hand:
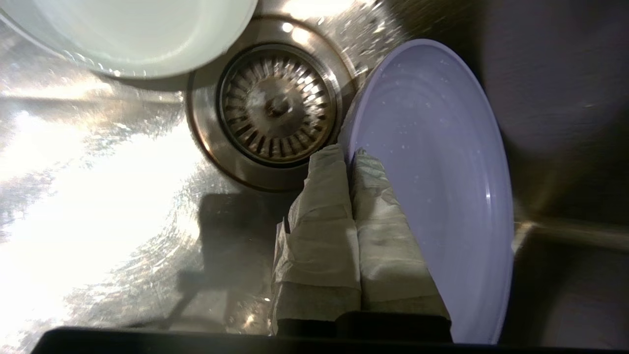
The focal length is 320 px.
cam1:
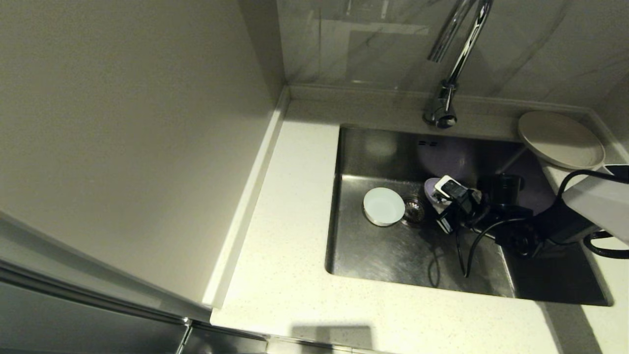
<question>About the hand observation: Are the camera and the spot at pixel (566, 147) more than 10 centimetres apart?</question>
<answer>yep</answer>
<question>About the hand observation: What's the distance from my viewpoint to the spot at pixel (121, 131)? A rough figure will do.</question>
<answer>18 centimetres</answer>
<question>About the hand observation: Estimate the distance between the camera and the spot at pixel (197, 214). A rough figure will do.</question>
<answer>21 centimetres</answer>
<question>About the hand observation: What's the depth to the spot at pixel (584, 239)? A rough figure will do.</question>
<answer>26 centimetres</answer>
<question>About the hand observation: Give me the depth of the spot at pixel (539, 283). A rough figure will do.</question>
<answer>26 centimetres</answer>
